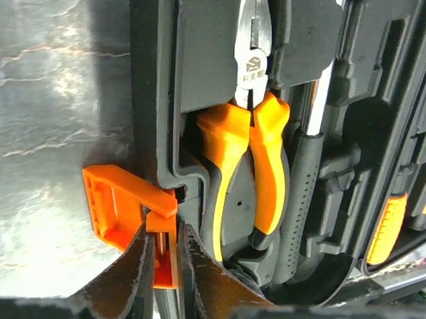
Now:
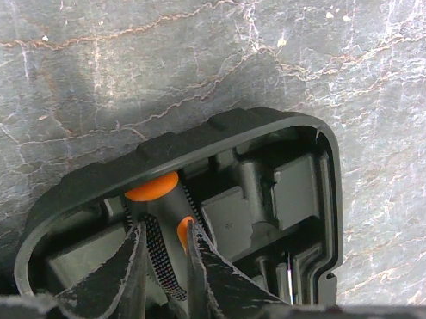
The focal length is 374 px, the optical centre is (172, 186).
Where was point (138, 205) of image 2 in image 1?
moved
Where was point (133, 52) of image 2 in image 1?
out of view
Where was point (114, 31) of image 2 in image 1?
out of view
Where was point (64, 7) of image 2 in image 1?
out of view
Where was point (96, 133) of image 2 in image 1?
out of view
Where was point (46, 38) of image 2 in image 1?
out of view
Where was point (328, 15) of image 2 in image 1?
out of view
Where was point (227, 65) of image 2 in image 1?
out of view
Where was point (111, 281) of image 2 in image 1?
on the gripper
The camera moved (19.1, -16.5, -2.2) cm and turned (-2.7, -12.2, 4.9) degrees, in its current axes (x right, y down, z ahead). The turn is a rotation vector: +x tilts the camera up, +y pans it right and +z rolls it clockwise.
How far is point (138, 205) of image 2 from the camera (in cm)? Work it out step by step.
Same point in image 1: it moved, so can't triangulate
Estimated depth: about 14.5 cm
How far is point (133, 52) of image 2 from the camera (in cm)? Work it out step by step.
Same point in image 1: out of view, so can't triangulate
Estimated depth: about 14.3 cm
